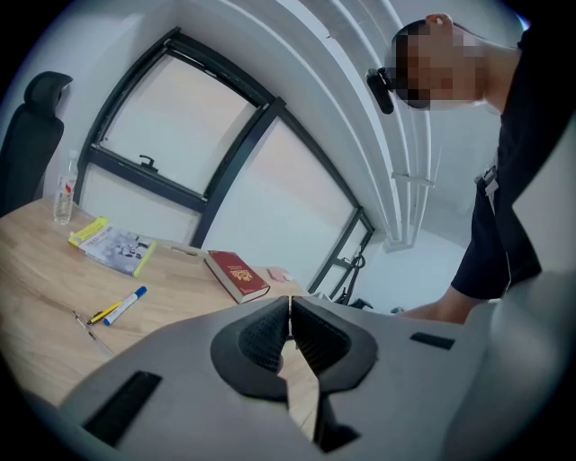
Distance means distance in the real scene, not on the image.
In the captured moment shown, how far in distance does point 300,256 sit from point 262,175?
1007 millimetres

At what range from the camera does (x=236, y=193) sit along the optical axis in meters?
0.924

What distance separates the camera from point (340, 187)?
1558 mm

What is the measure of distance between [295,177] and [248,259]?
0.848 m

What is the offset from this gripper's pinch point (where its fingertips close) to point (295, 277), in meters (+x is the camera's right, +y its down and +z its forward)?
(0.083, 0.571, 1.592)

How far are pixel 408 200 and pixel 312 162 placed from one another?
1.301 meters

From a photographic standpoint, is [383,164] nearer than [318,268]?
Yes

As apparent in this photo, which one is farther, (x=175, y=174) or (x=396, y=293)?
(x=396, y=293)

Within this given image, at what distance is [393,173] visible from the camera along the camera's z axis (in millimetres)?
1118

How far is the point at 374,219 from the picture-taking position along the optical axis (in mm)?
2045

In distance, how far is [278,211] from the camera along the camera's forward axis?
1.189m

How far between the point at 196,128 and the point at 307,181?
3.235ft

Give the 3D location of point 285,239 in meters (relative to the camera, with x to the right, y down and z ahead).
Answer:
(-0.029, 0.094, 1.360)

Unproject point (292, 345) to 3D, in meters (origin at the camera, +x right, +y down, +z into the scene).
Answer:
(0.011, 0.377, 0.364)

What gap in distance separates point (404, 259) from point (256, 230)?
3196 mm

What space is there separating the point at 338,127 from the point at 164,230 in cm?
142.6

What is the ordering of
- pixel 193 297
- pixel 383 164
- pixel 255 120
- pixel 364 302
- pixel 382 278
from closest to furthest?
1. pixel 193 297
2. pixel 255 120
3. pixel 383 164
4. pixel 364 302
5. pixel 382 278

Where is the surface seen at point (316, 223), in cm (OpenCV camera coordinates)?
(32.0, -6.9, 154.5)

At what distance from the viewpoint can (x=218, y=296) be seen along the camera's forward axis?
1.340 feet

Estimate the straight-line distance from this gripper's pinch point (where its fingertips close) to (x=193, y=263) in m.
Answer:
0.554

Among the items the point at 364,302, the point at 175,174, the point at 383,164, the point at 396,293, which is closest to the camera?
the point at 175,174

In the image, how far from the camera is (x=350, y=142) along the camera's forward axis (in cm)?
92.6

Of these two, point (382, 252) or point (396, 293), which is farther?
point (382, 252)

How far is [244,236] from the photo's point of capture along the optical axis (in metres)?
1.080

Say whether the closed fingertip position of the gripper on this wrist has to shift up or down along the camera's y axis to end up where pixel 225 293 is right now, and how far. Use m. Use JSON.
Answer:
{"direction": "down", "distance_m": 0.180}

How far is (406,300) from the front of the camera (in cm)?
210.7

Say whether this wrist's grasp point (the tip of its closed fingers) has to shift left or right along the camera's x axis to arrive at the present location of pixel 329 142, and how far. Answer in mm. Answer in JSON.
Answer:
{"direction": "right", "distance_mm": 346}
